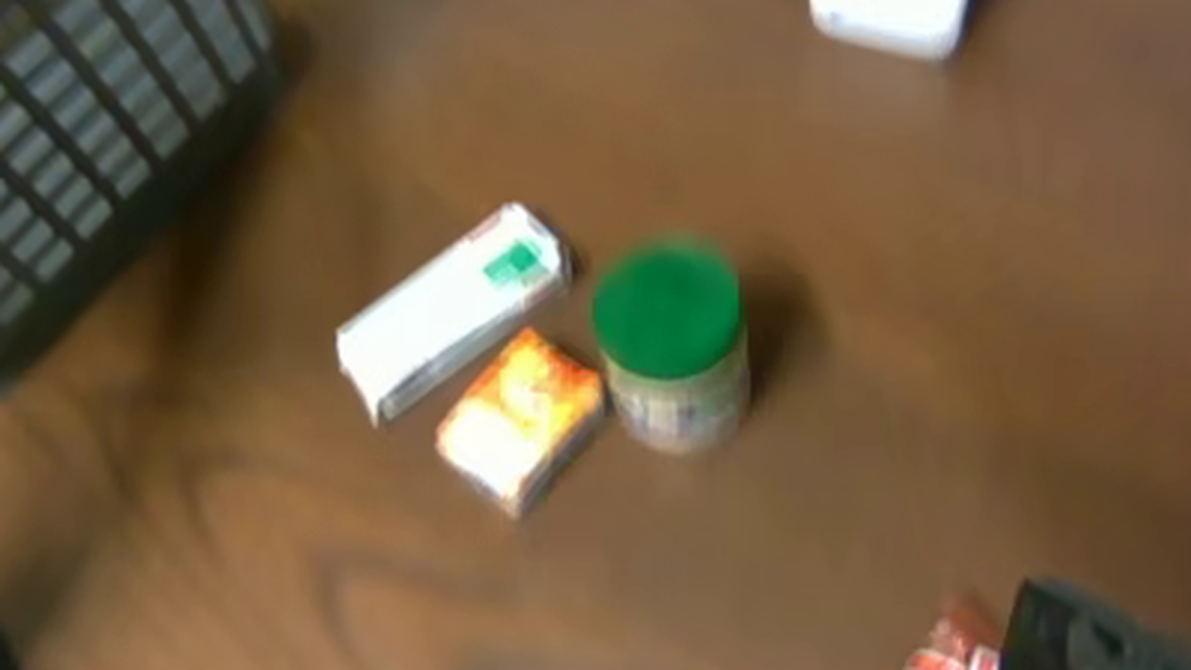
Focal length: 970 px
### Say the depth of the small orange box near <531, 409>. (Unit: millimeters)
approx. 474 mm

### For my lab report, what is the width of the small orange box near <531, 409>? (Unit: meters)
approx. 0.076 m

